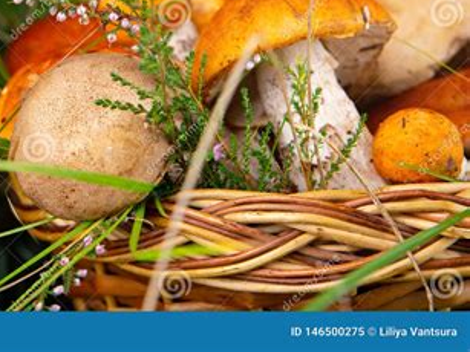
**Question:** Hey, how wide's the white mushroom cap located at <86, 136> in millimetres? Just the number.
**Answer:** 67

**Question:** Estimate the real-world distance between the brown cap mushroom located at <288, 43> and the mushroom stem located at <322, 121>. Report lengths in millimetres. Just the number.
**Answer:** 52

